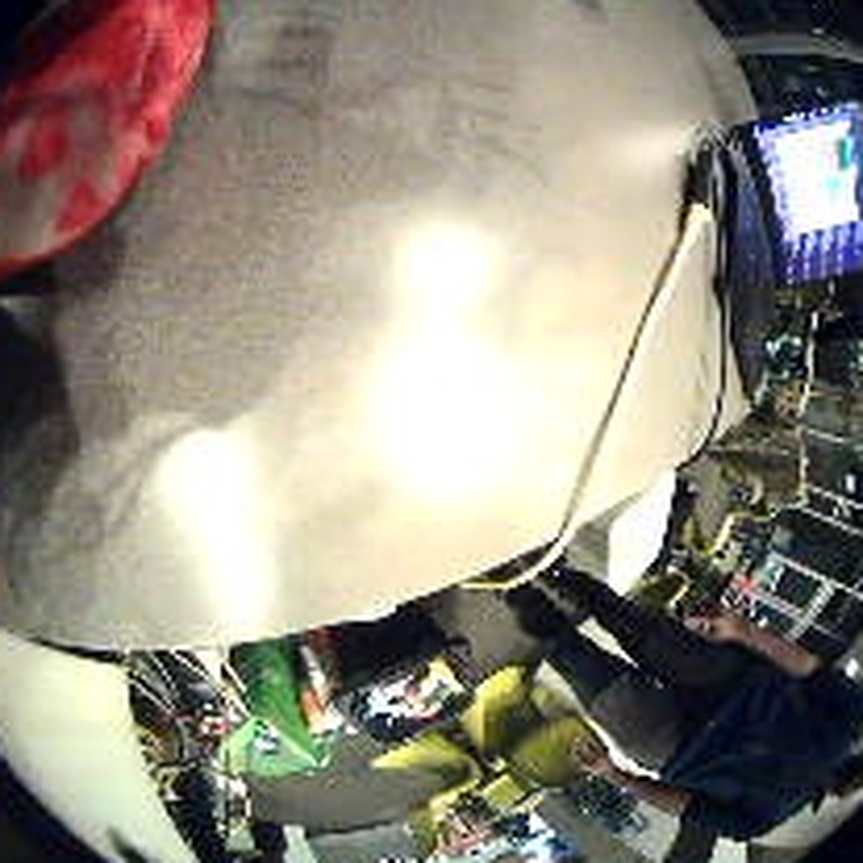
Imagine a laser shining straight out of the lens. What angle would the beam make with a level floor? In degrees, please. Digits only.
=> 57
